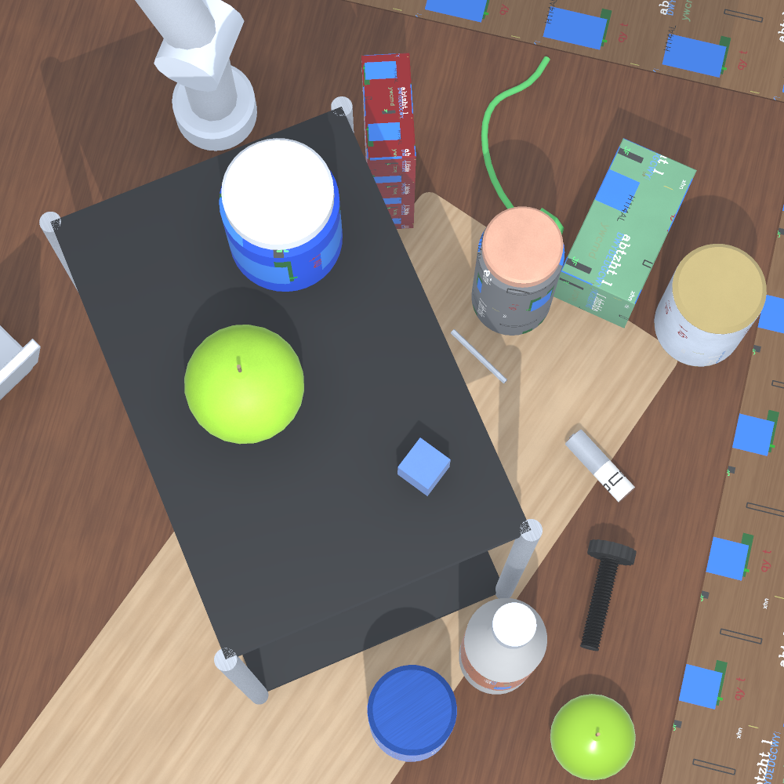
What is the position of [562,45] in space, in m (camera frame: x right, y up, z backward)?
(0.232, 0.472, -2.487)

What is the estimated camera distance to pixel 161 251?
1.23 meters

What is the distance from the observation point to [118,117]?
1.58 meters

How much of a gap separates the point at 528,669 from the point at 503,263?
30.7 cm

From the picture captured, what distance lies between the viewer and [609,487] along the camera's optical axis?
1.49 m

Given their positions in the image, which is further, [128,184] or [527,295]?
[128,184]

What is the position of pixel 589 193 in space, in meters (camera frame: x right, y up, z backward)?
(0.170, 0.170, -1.564)

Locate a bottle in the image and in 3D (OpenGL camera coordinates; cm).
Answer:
[502, 645], at (7.6, -17.5, -125.8)

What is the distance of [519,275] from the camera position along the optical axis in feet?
4.57

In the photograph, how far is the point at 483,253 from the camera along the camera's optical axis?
1.40 meters

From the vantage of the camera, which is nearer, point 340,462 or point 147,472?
point 340,462

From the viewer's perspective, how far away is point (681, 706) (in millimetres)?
2277

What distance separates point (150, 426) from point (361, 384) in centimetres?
14.2

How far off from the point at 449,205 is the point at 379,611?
354mm

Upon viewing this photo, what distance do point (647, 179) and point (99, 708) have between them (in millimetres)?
615

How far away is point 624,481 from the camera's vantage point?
148.6 cm

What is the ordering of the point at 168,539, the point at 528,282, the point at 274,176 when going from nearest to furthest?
the point at 274,176
the point at 528,282
the point at 168,539

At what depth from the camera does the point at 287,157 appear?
45.02 inches
